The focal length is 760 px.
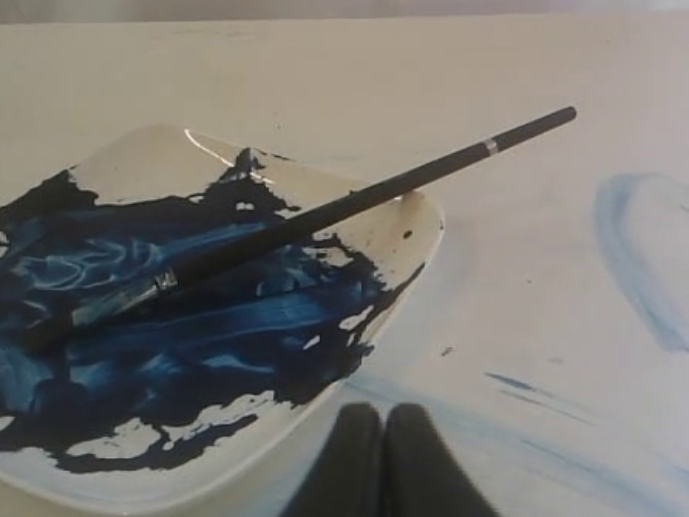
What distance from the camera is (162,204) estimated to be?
1.496ft

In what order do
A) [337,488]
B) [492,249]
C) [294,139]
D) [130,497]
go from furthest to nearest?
[294,139], [492,249], [130,497], [337,488]

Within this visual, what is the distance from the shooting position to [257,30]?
69.1 centimetres

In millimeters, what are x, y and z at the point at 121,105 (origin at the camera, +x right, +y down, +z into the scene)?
(-167, -115, 580)

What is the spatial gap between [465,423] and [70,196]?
276mm

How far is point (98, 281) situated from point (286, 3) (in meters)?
0.473

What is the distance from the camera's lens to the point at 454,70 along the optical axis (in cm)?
60.1

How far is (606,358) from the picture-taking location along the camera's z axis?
337mm

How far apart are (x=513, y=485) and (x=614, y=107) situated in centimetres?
33.7

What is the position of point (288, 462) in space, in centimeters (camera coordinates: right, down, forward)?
(-2.2, 8.1, 30.3)

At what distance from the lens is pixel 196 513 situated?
0.288m

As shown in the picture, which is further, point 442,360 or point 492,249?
point 492,249

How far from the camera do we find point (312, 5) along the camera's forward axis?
0.777 metres

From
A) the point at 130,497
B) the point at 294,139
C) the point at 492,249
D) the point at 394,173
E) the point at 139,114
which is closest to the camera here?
the point at 130,497

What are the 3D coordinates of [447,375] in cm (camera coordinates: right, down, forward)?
(4.5, 5.2, 33.5)

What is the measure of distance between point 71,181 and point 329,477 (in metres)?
0.406

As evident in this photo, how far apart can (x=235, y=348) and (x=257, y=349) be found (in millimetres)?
10

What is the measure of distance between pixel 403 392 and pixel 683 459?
0.113 m

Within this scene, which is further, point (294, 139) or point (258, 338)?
point (294, 139)

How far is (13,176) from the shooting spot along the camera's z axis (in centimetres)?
50.3

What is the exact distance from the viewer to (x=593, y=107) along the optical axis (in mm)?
535

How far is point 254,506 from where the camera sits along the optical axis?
0.944 ft

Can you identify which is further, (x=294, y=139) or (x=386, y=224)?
(x=294, y=139)
